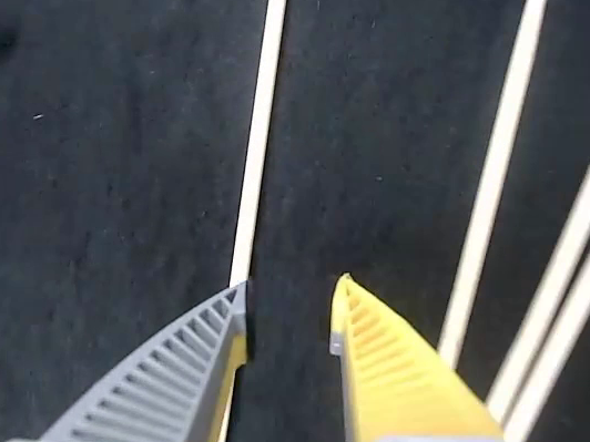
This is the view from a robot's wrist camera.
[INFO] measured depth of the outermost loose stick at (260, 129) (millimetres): 165
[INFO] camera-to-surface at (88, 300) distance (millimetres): 170
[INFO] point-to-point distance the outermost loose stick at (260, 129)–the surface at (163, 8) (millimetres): 53
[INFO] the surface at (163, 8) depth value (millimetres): 168
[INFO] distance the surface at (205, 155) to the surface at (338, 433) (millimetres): 99
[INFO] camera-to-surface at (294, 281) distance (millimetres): 162
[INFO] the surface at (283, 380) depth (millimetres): 158
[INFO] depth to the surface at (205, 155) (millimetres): 168
